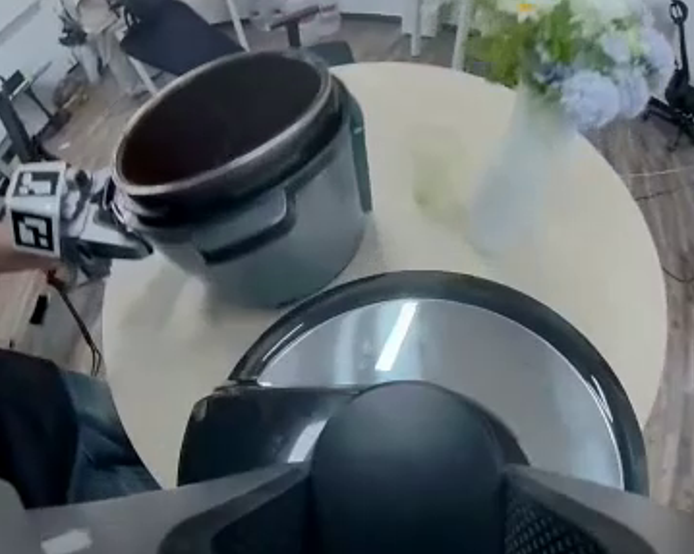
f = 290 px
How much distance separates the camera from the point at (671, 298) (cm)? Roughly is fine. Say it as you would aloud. one hundred centimetres
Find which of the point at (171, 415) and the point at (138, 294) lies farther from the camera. the point at (138, 294)
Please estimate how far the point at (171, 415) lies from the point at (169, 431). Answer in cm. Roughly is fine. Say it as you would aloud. two centimetres
